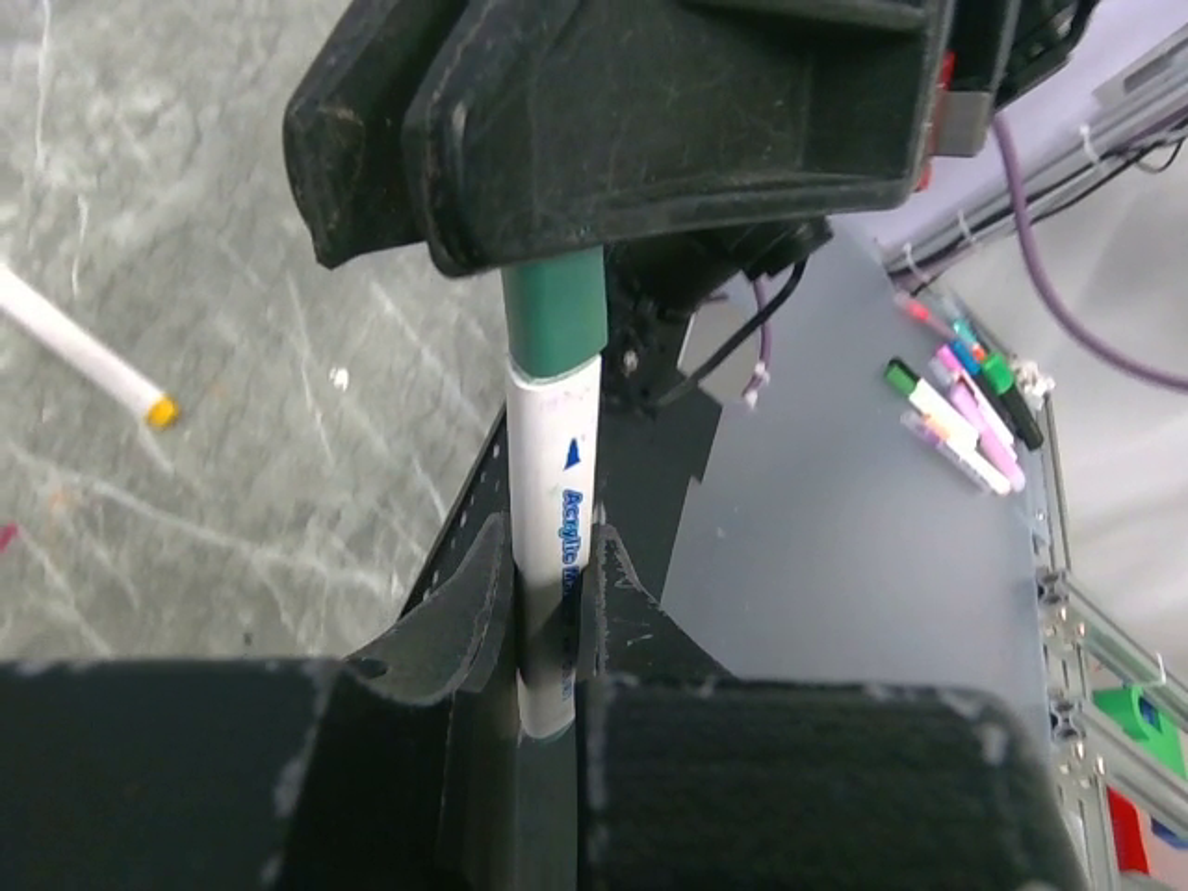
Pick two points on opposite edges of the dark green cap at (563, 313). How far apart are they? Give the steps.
True span ~ 1.1 cm
Edges: (508, 319), (606, 309)
Span in pixels = sqrt((606 - 508)**2 + (319 - 309)**2) = 99 px
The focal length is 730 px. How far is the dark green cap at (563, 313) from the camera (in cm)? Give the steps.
Distance from the camera = focal length * true span / span in pixels = 730 * 1.1 / 99 = 8.1 cm
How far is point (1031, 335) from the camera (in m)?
0.83
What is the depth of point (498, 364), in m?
0.38
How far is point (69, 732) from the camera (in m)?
0.03
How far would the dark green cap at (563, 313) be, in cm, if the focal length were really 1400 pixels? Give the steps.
Distance from the camera = focal length * true span / span in pixels = 1400 * 1.1 / 99 = 15.6 cm
